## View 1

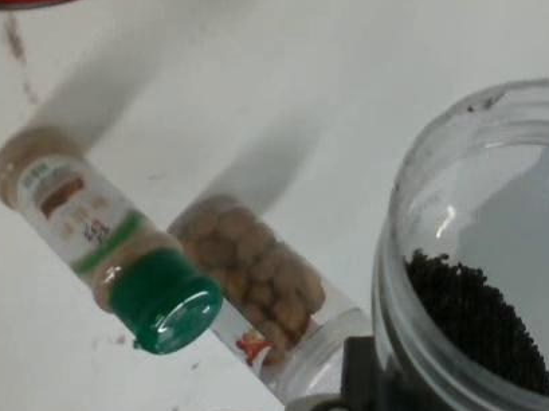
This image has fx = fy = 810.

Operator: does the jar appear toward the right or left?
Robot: left
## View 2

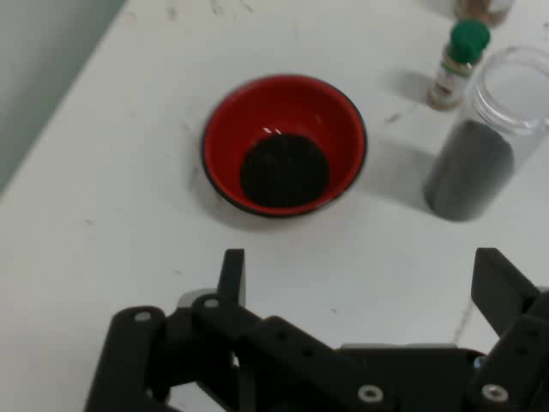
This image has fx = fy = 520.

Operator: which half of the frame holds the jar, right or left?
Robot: right
